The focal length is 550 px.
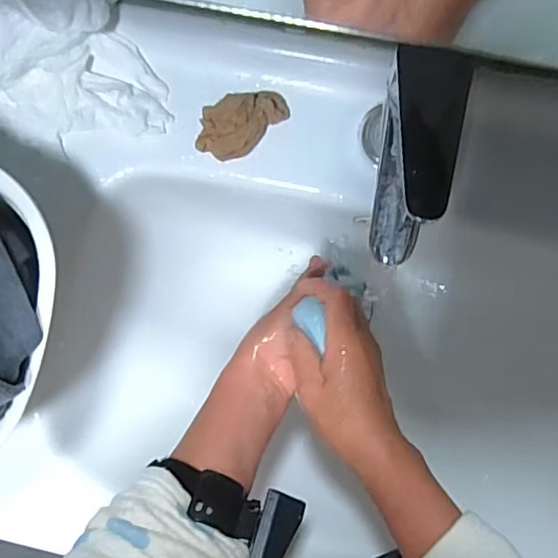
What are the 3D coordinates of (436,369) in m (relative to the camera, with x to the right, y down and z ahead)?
(0.155, 0.092, 0.544)

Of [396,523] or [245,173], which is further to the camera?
[245,173]

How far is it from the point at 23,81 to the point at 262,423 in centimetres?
35.0

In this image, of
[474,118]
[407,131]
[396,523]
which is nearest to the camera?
[407,131]

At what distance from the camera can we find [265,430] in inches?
16.33

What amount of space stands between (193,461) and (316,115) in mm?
295

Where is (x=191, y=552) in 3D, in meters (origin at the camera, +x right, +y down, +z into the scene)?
(-0.053, 0.166, 0.319)

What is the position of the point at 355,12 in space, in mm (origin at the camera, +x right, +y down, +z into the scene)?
(59, -207, 443)

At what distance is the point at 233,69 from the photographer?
1.563ft

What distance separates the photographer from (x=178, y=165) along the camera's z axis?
0.487m

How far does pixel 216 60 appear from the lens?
1.560ft

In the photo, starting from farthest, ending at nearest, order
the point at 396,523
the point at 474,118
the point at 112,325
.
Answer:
the point at 112,325
the point at 474,118
the point at 396,523

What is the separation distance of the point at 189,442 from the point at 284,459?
15.9 centimetres

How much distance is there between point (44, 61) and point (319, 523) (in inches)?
18.04

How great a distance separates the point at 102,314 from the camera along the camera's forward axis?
512mm

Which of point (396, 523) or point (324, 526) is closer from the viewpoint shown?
point (396, 523)

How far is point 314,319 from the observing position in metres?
0.423

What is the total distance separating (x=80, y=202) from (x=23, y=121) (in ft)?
0.275

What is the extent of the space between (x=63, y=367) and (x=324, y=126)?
12.42 inches

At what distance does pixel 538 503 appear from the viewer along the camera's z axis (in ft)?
1.547

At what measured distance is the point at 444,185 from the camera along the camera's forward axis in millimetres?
292

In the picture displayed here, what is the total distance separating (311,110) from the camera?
469 millimetres

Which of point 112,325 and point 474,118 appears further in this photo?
point 112,325
